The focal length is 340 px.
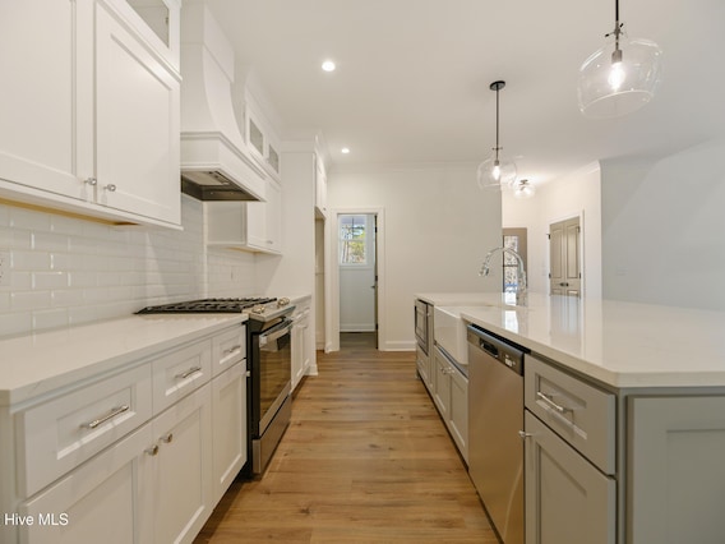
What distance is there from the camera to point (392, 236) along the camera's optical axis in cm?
511

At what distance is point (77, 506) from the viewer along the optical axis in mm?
787

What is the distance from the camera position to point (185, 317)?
169cm

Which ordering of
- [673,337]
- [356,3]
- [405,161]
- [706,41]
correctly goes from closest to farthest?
[673,337] < [356,3] < [706,41] < [405,161]

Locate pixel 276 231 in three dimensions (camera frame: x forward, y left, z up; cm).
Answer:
(358, 92, 43)

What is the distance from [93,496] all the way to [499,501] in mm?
1353

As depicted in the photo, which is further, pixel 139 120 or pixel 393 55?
pixel 393 55

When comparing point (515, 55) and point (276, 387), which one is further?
point (515, 55)

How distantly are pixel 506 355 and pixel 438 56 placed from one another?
7.66ft

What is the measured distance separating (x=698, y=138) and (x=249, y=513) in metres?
6.39

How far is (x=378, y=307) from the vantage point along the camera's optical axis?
16.7ft

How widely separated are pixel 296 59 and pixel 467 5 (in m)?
1.26

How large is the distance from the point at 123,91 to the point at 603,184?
6222mm

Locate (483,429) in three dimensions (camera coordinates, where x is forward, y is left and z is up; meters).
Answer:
(1.54, -0.55, -0.72)

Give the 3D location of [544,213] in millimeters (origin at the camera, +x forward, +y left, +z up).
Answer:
(6995, -3784, 1207)

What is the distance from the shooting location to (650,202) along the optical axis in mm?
5225

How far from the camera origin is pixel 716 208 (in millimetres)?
5107

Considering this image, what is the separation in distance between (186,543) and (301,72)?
3037 mm

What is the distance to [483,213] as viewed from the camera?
16.8ft

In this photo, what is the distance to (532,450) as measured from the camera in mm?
1075

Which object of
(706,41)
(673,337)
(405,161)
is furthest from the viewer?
(405,161)

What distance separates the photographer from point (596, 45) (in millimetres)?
2453
